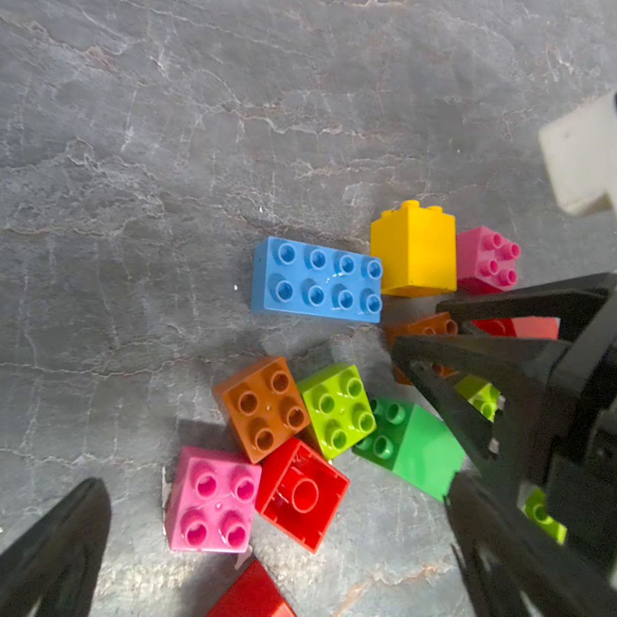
[request] For the pink square plastic brick near (217, 480) to have a smaller x coordinate than the lego near (312, 280), which way must the x-axis increase across the image: left or right?
[reply] Right
[request] If objects were handed over in order from the top of the image to the bottom, which of the pink square plastic brick near (217, 480) or the lego near (312, 280) would be handed over first?
[reply] The lego
[request] Suppose someone rolled the lego near (312, 280) directly at the pink square plastic brick near (217, 480). Would it head toward the left or right of the photo?
[reply] Left
